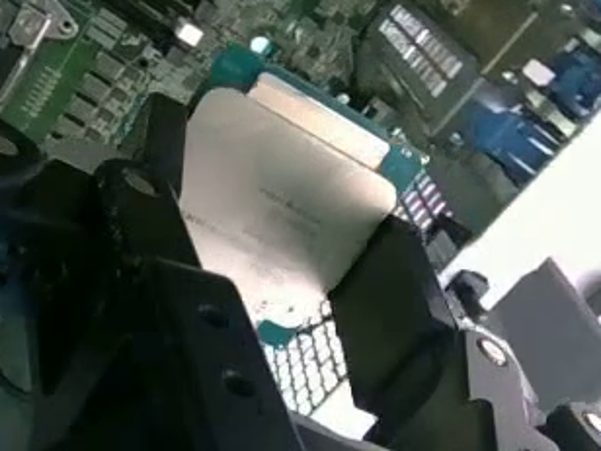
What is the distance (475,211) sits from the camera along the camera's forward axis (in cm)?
20.7

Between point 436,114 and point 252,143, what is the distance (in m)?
0.087

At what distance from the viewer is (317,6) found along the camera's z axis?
0.300m

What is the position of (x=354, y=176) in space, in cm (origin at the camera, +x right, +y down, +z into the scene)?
(1.0, -0.9, 14.6)

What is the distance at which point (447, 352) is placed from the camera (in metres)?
0.121

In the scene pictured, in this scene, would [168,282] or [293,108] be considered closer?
[168,282]

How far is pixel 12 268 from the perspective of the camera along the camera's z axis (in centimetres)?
10.2

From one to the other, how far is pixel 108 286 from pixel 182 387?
2.6cm

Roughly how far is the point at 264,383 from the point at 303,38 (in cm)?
24.2

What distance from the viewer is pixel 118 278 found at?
0.093m

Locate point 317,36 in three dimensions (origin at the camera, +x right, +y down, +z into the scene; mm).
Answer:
(6, -74, 305)

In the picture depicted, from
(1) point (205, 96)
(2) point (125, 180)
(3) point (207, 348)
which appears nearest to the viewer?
(3) point (207, 348)

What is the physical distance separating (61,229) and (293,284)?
62mm

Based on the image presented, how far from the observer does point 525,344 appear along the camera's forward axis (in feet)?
0.915

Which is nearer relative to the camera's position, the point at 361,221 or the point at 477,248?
the point at 361,221

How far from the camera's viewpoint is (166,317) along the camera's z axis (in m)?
0.081

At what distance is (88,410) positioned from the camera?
0.090m

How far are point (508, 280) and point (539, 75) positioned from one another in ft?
0.185

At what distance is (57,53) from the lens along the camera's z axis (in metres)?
0.296

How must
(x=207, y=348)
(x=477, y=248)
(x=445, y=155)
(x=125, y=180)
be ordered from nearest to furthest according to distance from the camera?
(x=207, y=348) < (x=125, y=180) < (x=477, y=248) < (x=445, y=155)

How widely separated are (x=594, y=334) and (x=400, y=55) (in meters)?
0.111

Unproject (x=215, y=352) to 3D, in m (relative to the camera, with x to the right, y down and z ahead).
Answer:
(-0.009, 0.013, 0.080)

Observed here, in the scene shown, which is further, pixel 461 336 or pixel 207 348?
pixel 461 336
